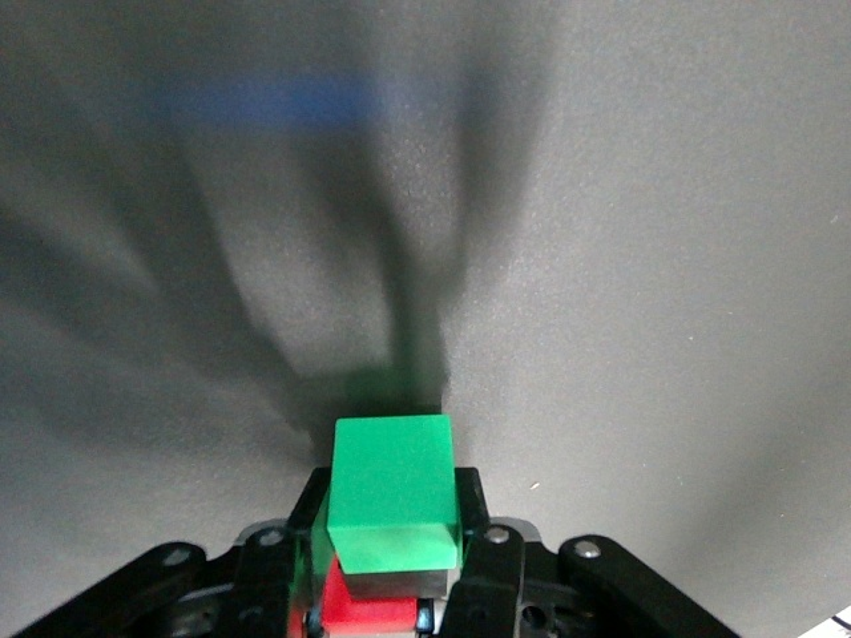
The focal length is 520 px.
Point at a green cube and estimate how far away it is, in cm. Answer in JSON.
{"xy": [394, 501], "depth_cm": 13.3}
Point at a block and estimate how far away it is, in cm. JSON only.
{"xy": [347, 617], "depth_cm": 15.7}
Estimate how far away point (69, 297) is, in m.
0.120
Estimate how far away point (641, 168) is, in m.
0.115
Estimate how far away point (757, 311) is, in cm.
15.3
